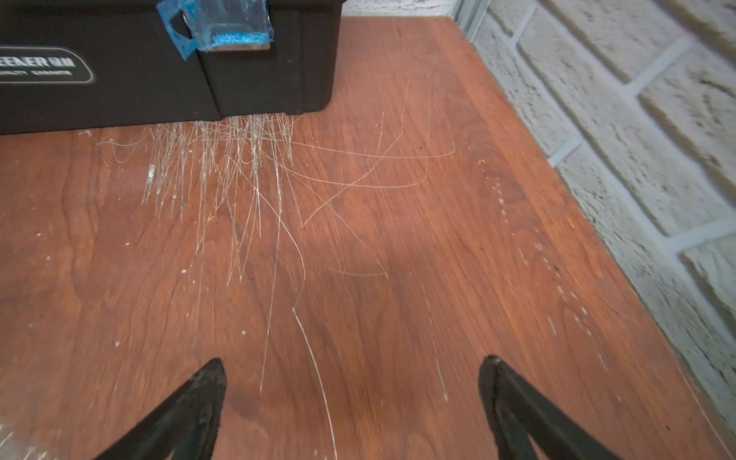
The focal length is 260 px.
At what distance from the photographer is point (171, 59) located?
0.165 meters

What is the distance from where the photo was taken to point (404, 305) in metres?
0.173

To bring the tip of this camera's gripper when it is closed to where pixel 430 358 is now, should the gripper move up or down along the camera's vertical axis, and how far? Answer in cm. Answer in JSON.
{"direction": "down", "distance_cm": 2.5}

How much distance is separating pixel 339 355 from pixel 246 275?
2.97 inches

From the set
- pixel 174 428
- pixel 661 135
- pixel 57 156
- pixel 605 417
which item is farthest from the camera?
pixel 661 135

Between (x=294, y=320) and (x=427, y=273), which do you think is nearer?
(x=294, y=320)

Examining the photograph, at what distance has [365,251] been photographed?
0.186m

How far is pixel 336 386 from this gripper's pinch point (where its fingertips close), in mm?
63

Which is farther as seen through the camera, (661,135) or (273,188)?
(661,135)

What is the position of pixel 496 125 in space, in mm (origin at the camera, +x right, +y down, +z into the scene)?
(141, -99, 267)

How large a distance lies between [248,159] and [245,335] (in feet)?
0.407

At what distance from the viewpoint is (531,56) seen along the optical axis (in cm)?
31.9

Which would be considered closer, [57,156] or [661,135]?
[57,156]

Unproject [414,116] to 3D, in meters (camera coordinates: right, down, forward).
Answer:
(0.054, -0.104, 0.258)

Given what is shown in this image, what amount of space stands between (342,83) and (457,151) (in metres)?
0.132

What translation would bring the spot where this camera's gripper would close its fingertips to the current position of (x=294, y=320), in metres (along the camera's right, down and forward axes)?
(-0.041, 0.002, 0.064)

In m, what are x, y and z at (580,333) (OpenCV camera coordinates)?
(0.157, 0.070, 0.183)

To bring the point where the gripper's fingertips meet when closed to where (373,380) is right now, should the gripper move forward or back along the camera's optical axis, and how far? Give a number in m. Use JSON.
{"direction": "forward", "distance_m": 0.056}

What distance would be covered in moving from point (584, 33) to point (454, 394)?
34.1 cm

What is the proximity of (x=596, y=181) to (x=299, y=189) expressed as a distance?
11.91 inches

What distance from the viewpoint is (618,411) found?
0.164 meters

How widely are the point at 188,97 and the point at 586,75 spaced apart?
0.370 m

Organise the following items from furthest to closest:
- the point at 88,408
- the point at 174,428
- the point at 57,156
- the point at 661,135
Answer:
the point at 661,135 > the point at 57,156 > the point at 88,408 > the point at 174,428

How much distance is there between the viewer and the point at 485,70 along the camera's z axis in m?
0.303

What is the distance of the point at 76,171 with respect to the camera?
183 millimetres

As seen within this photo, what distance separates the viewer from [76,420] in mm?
127

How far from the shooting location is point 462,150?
0.808 ft
